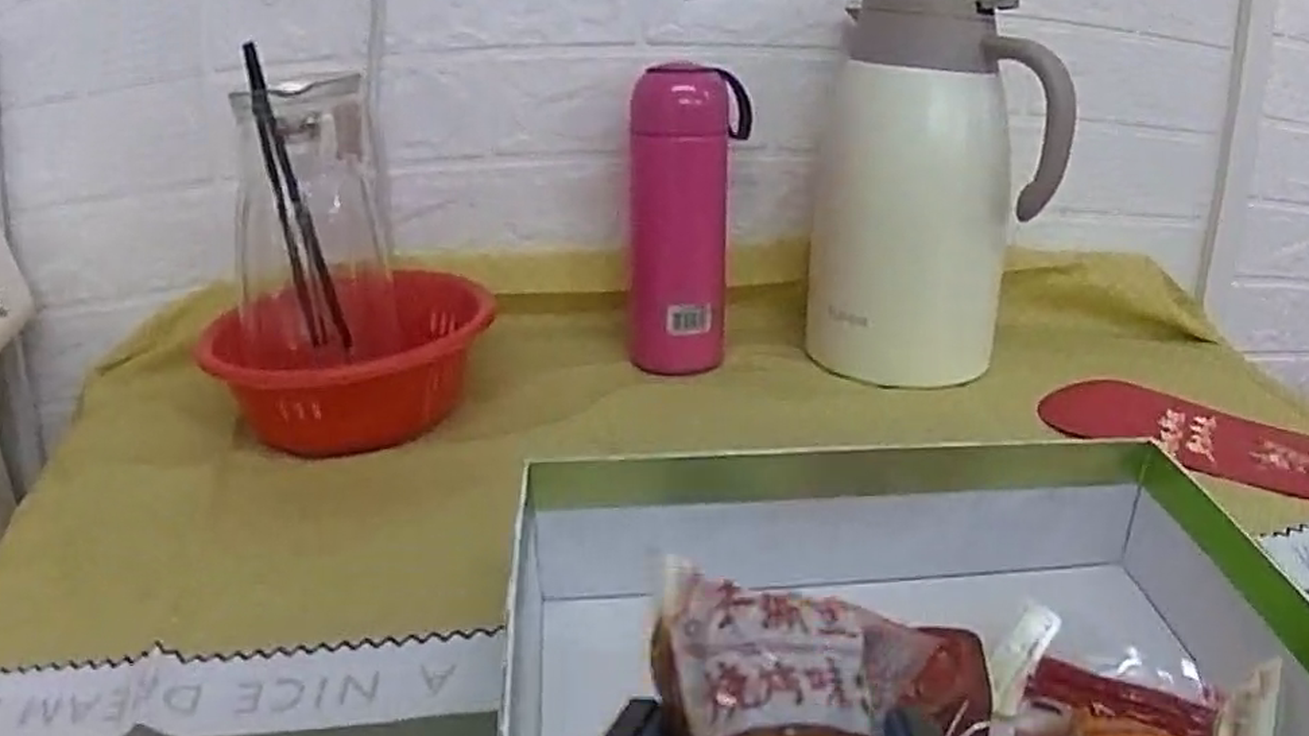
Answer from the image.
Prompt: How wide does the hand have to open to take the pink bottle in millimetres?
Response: 61 mm

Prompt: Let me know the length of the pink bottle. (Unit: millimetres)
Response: 200 mm

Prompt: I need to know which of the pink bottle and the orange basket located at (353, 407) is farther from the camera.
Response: the pink bottle

